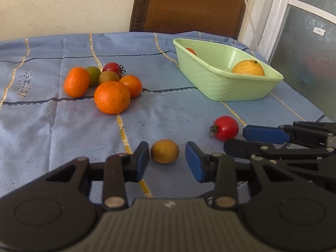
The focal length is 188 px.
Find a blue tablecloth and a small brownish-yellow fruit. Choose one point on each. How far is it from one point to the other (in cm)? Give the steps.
Blue tablecloth: at (39, 126), depth ≈ 15.8 cm
Small brownish-yellow fruit: at (164, 151), depth ≈ 15.0 cm
Difference in the image plane ≈ 13.1 cm
Depth difference = 15.8 − 15.0 = 0.8 cm
Straight-line distance = √(difference in the image plane² + depth difference²) = √(13.1² + 0.8²) = 13.1 cm
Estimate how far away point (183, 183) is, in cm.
14.7
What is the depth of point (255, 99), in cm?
30.7
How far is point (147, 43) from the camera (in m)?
0.429
